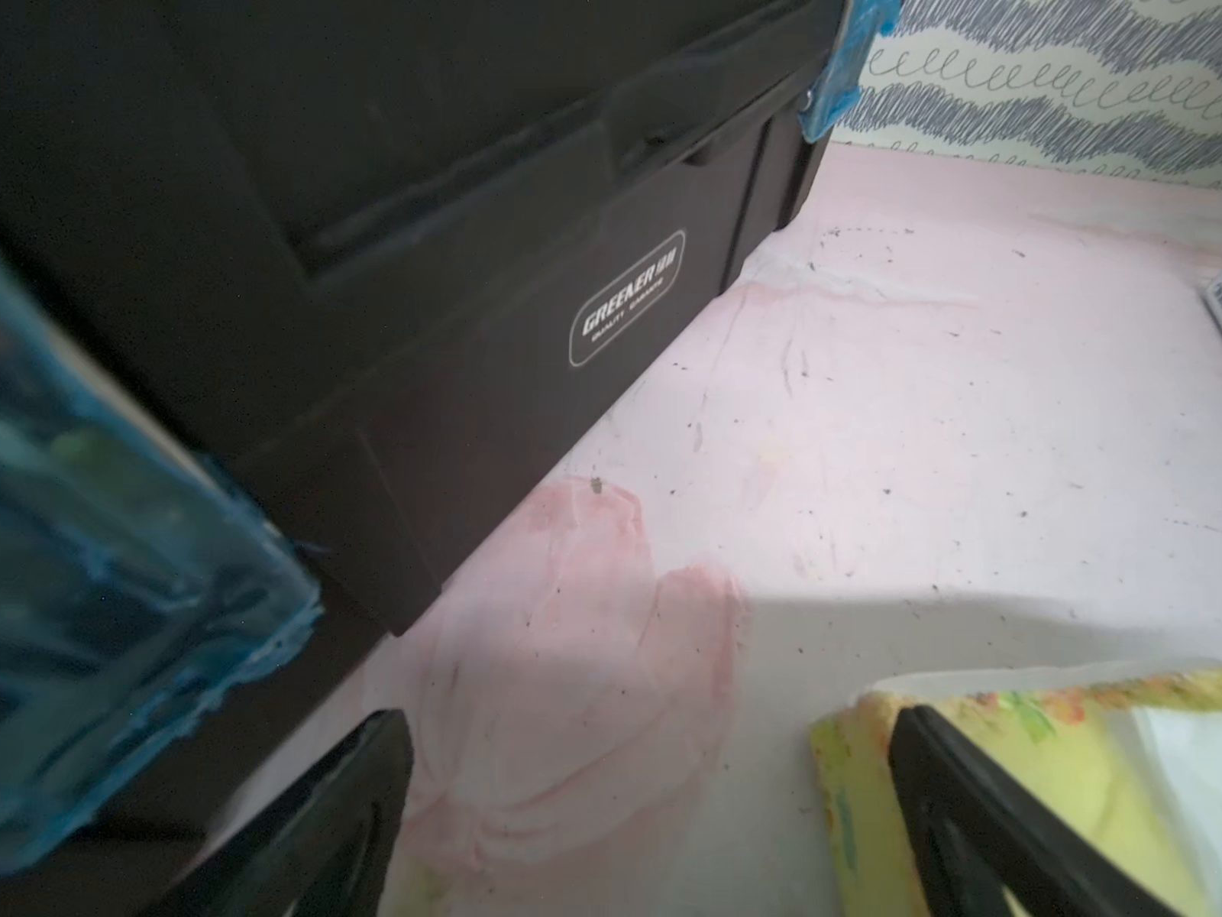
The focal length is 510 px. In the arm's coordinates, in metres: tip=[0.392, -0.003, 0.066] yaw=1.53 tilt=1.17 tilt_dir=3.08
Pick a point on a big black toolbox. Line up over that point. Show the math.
Big black toolbox: pixel (378, 227)
Spot straight below the gripper: (641, 788)
Offset right in the image ≈ -0.043 m
Offset up in the image ≈ 0.046 m
Image right, in the arm's axes = (cos(yaw), sin(yaw)) = (cos(1.53), sin(1.53)) = (0.041, 0.999)
Image up, in the arm's axes = (-sin(yaw), cos(yaw)) = (-0.999, 0.041)
Move = offset right × image right + offset up × image up = -0.043 × (0.041, 0.999) + 0.046 × (-0.999, 0.041) = (-0.048, -0.041) m
New position = tip + move = (0.392, -0.003) + (-0.048, -0.041) = (0.344, -0.044) m
Distance to move = √((-0.048)² + (-0.041)²) = 0.063 m
Lined up already (within 0.02 m)? 0.063 ≥ 0.02, so no
